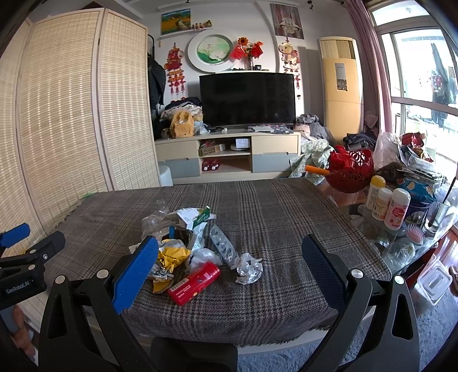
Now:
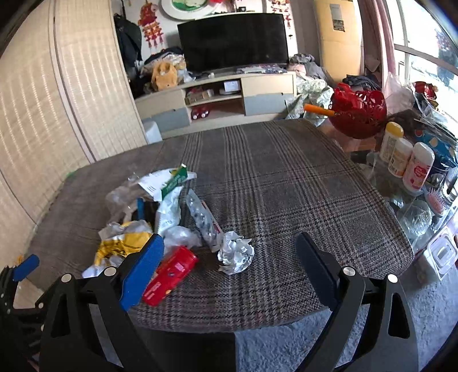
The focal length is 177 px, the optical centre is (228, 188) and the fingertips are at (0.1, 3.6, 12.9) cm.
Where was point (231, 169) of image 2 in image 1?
[243, 215]
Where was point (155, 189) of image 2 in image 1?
[189, 220]
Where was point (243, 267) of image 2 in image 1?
[254, 279]
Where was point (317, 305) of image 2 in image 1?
[311, 306]
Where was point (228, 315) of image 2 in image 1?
[242, 313]
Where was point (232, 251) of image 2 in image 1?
[247, 266]
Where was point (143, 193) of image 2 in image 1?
[174, 222]
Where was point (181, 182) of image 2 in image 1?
[205, 219]
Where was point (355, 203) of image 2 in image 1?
[340, 240]
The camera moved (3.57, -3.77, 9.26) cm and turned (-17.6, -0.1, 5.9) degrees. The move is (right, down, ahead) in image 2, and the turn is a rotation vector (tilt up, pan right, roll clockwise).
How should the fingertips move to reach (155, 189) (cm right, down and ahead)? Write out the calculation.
In image 1: (189, 220)
Lens distortion: too large to triangulate
Depth by eye: about 25.6 cm
Right of the camera: about -11.2 cm
Down from the camera: about 0.3 cm
From the fingertips = (right, down, depth) - fingertips = (-11.2, 0.3, 25.6) - (0.1, 3.6, 12.9) = (-11.3, -3.3, 12.7) cm
Between the fingers? no
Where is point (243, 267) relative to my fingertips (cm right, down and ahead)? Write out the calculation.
In image 1: (254, 279)
Lens distortion: too large to triangulate
Depth by eye: about 20.3 cm
Right of the camera: about 1.8 cm
Down from the camera: about 9.9 cm
From the fingertips = (right, down, depth) - fingertips = (1.8, 9.9, 20.3) - (0.1, 3.6, 12.9) = (1.7, 6.3, 7.4) cm
Between the fingers? no
